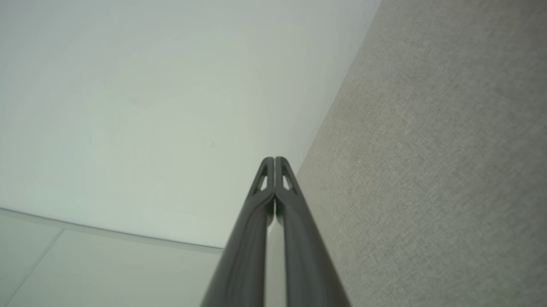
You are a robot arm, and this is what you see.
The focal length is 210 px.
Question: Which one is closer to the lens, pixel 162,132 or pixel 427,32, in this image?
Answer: Pixel 427,32.

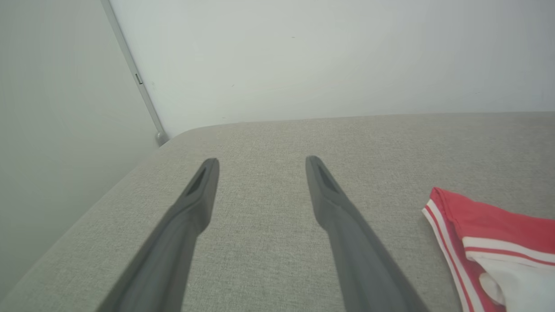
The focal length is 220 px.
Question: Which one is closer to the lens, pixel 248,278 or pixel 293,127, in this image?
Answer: Pixel 248,278.

